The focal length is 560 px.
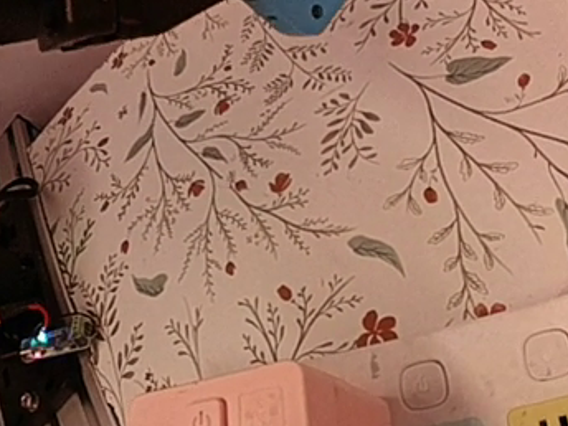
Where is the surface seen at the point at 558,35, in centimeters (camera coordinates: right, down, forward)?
(12.9, -8.8, 23.9)

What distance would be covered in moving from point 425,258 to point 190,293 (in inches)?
4.79

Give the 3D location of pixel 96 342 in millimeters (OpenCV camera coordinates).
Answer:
(-107, 71, 302)

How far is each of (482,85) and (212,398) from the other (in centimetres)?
19.0

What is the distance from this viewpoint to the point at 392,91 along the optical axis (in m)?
0.275

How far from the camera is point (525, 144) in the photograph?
22.3 cm

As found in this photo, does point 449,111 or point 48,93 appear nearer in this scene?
point 449,111

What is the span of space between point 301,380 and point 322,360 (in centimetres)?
7.8

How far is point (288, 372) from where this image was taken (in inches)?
5.19

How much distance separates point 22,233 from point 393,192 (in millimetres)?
275

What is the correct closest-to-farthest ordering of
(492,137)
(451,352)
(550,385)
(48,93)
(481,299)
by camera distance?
(550,385), (451,352), (481,299), (492,137), (48,93)

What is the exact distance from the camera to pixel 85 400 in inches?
11.32

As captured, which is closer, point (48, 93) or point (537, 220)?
point (537, 220)

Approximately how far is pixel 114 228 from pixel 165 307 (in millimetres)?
79

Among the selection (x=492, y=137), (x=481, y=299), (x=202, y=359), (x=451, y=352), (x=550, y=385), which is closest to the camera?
(x=550, y=385)

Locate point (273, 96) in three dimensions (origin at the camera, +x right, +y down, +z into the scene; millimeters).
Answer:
(-7, -66, 317)

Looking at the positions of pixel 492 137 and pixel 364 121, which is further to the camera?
pixel 364 121

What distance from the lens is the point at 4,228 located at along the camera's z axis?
39.6 cm

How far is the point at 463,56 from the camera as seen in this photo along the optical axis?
26.2cm

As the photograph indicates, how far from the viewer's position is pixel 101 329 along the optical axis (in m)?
0.305

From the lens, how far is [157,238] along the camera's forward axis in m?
0.313

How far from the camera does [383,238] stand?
239 mm

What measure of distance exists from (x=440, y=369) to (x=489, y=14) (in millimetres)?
190
